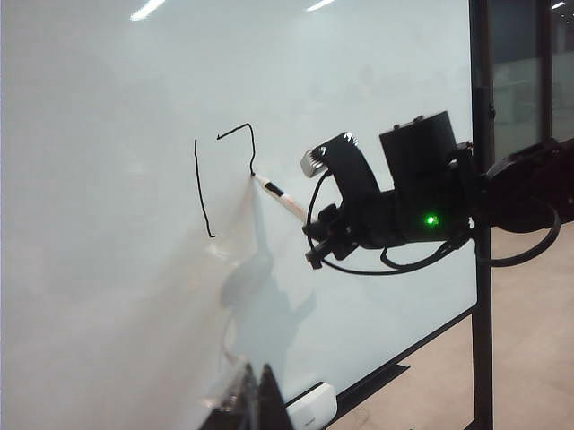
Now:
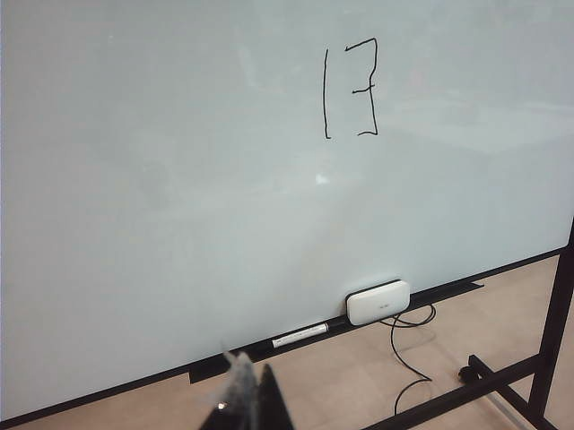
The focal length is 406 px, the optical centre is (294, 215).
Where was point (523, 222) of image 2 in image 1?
[432, 289]
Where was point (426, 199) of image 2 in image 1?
[334, 284]
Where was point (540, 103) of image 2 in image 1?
hidden
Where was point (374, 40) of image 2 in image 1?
[248, 126]
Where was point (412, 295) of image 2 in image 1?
[338, 396]
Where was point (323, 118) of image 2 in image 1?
[202, 215]
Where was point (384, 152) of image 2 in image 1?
[280, 242]
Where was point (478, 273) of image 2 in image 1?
[401, 352]
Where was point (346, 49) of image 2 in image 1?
[218, 138]
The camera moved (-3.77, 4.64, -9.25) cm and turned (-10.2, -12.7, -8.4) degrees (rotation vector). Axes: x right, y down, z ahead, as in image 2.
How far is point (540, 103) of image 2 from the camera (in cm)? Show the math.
Same point in image 1: hidden, so can't triangulate
Depth ≈ 75.9 cm
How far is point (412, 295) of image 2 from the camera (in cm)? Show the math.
Same point in image 1: (338, 396)
Lens distortion: small
Without the rotation = (338, 396) rotated by (10.2, 12.7, 8.4) degrees = (405, 331)
Shift in y = 331 − 295 = 36 px
Pixels from centre = 331 − 215 = 116 px
Depth = (focal length × move down − pixels from centre × move ahead) / shift = (406 × 4.64 − 116 × (-9.25)) / 36 = (1883.84 − (-1073)) / 36 = 2956.84 / 36 = 82.1 cm
